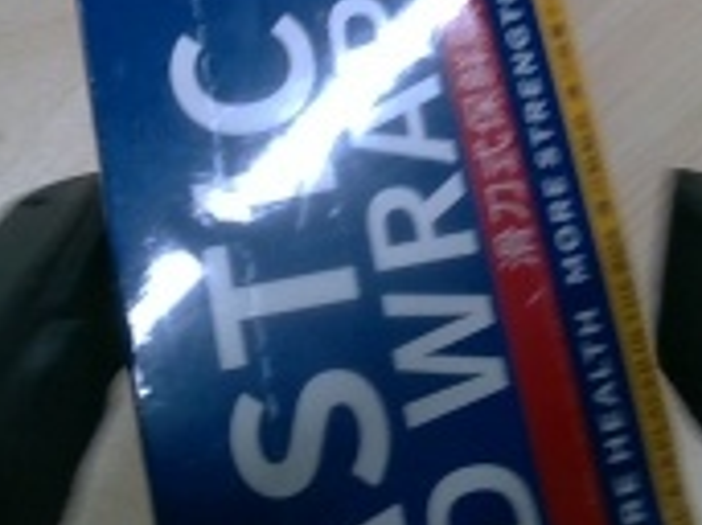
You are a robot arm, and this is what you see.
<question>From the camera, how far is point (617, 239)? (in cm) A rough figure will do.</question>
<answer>Around 9 centimeters</answer>
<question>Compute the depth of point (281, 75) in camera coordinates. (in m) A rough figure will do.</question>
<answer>Around 0.09 meters</answer>
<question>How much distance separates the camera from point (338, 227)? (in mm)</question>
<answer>Around 85 millimeters</answer>
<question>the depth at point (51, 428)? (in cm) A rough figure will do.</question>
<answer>Around 7 centimeters</answer>
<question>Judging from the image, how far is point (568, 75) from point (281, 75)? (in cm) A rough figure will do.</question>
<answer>Around 3 centimeters</answer>
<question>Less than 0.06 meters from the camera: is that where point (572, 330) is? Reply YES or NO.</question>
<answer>NO</answer>
